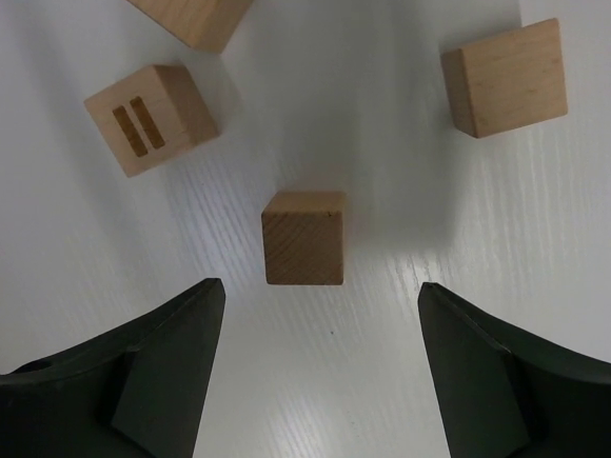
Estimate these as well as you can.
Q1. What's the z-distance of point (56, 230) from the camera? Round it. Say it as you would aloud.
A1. twenty centimetres

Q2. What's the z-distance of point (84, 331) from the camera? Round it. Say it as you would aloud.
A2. twenty-one centimetres

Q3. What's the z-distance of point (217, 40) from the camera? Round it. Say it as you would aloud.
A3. fifteen centimetres

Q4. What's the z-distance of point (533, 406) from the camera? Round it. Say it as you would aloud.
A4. seven centimetres

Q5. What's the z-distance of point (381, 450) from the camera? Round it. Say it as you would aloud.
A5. twenty-two centimetres

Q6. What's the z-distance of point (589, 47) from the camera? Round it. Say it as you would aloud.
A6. fourteen centimetres

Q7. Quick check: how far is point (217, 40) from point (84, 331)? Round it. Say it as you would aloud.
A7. sixteen centimetres

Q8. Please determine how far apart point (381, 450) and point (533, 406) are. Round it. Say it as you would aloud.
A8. seventeen centimetres

